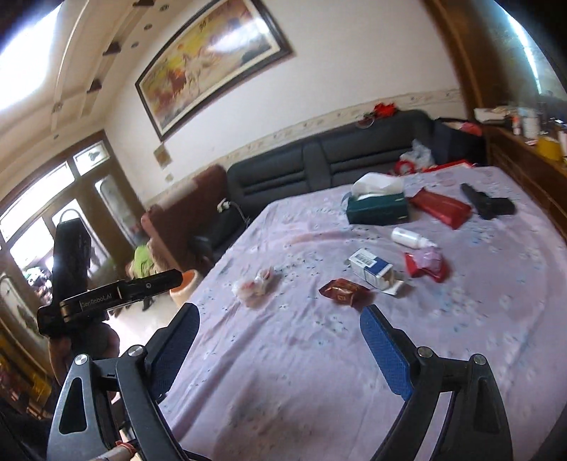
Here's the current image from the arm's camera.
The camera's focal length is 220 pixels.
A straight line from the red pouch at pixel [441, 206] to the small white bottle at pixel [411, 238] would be 0.147 metres long.
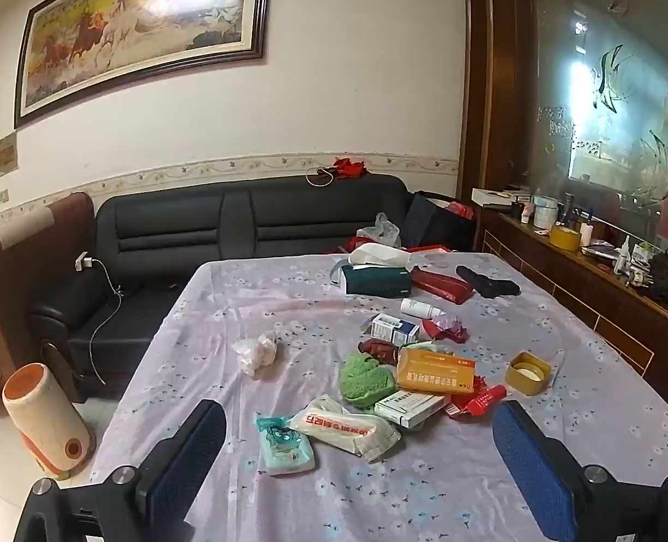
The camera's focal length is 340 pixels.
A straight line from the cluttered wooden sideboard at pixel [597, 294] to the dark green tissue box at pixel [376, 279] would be 0.637 metres long.
